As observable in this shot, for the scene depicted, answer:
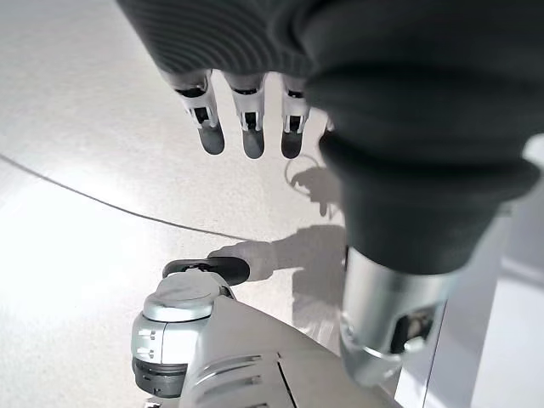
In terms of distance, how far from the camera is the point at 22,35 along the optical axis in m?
0.545

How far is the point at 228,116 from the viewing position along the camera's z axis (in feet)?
2.150

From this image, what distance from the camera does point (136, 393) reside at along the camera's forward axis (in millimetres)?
559

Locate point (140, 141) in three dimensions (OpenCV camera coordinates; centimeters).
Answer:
(-28.8, -18.8, 59.3)

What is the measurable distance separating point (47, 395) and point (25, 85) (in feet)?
2.061

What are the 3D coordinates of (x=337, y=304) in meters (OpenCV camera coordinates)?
(0.184, 0.214, 0.695)

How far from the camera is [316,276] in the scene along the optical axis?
0.685 m

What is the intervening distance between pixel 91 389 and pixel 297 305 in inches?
18.82

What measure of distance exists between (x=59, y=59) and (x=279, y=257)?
25.89 inches

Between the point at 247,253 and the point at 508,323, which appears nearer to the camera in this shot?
the point at 508,323

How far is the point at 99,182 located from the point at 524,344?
845 mm

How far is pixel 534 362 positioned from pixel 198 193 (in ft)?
2.272

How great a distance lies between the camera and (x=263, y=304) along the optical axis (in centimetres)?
65.1

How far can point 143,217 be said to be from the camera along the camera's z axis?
57.9 centimetres

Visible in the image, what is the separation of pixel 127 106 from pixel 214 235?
350 millimetres

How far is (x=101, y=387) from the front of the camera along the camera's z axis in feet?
1.776

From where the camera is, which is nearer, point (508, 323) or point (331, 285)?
point (508, 323)

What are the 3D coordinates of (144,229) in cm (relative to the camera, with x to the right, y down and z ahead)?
(-27.3, 1.0, 57.7)

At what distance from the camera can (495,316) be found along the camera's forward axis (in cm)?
48.6

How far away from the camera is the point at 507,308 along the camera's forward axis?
47.2 centimetres
